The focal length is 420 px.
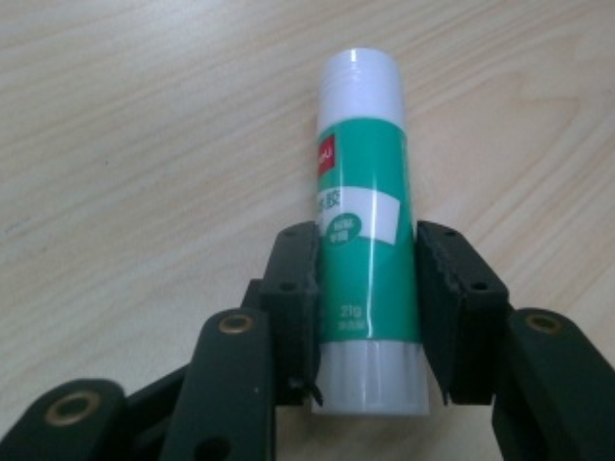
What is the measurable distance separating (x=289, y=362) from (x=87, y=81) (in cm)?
11.8

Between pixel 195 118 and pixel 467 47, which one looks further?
pixel 467 47

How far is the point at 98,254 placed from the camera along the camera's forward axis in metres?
0.12

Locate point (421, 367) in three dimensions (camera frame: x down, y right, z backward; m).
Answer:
(0.028, 0.023, -0.083)

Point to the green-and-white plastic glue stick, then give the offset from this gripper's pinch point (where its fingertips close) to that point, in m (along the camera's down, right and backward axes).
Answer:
(366, 231), offset (-0.006, -0.003, 0.023)

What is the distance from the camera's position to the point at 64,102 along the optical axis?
134mm

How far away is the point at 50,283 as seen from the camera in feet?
0.36

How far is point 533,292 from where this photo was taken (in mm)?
120

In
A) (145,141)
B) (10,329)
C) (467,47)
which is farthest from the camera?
(467,47)

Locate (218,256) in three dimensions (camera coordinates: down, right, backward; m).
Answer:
(0.007, -0.025, -0.117)

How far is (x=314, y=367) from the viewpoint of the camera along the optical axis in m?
0.08

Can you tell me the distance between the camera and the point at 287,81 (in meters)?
0.14

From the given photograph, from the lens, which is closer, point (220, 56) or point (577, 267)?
point (577, 267)

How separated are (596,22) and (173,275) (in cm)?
19.7

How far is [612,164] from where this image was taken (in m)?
0.14

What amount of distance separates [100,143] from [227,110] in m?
0.04

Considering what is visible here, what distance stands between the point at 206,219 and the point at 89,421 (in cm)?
7.3

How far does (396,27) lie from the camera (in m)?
0.16
